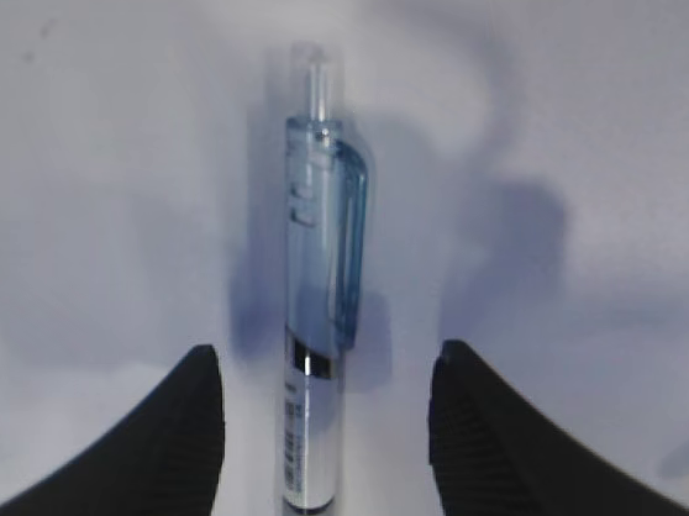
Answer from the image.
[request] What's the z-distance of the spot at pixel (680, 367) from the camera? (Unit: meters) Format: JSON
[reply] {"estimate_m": 0.132}
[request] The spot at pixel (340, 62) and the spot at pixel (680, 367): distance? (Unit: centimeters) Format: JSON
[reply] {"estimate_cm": 9.6}
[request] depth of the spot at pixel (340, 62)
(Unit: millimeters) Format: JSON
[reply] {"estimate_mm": 114}
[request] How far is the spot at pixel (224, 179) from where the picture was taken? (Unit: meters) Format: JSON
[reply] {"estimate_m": 0.122}
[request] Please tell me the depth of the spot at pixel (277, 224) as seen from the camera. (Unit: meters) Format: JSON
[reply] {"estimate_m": 0.125}
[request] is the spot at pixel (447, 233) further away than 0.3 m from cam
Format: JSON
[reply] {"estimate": false}
